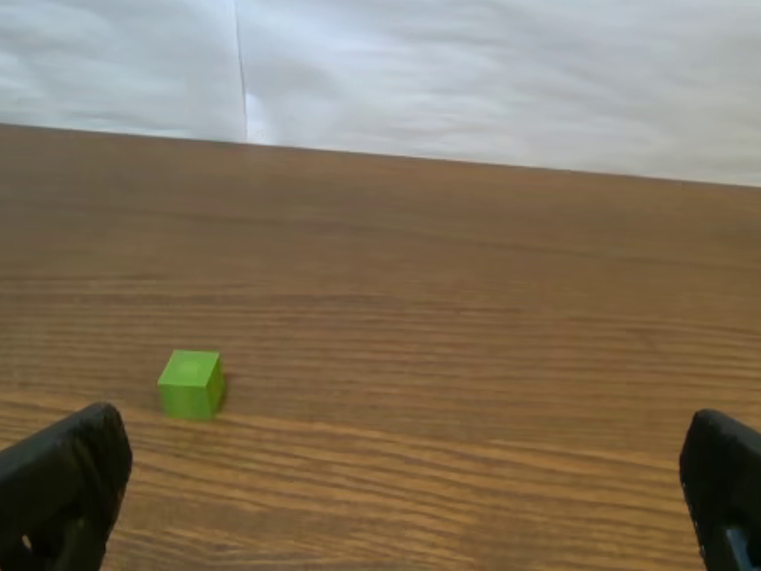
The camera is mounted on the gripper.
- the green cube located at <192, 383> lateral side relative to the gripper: left
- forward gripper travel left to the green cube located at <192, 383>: 16 cm
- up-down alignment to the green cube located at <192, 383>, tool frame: 13 cm down
